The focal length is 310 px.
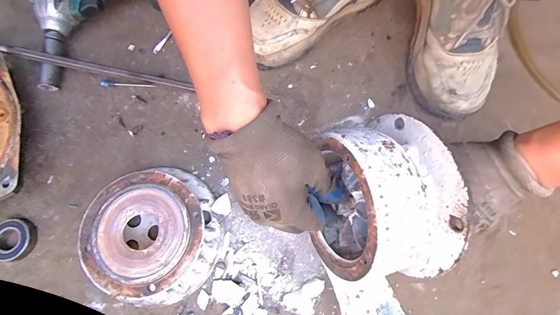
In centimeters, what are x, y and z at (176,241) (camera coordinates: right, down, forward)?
(-11.6, 9.3, 34.5)

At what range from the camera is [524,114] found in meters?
0.446

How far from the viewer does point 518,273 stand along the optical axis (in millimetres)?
388

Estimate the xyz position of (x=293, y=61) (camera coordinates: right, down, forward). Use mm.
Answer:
(20, -145, 463)

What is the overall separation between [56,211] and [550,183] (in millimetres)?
559

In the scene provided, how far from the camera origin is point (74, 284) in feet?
1.265

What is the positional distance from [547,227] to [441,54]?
0.857 feet

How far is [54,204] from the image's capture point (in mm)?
409

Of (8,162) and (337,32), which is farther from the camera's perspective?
(337,32)

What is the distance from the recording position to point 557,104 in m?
0.449

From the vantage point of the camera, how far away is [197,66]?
0.246 metres

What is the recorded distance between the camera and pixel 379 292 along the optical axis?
296 mm

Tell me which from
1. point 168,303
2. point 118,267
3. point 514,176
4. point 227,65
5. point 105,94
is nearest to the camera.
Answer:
point 227,65

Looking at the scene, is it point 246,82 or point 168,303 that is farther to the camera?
point 168,303

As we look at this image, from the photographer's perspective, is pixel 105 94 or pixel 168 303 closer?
pixel 168 303

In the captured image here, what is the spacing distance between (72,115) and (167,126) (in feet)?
0.461

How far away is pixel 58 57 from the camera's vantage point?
0.433 meters

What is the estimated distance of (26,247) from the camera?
0.385 metres

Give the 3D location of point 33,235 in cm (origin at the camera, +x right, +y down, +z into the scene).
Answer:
(-31.7, 10.1, 39.6)

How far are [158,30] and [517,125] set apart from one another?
548 mm

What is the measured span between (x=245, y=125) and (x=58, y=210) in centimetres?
32.6

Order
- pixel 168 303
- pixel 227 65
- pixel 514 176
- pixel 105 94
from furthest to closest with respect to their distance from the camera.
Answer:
pixel 105 94
pixel 168 303
pixel 514 176
pixel 227 65

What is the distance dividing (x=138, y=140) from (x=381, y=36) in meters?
0.398
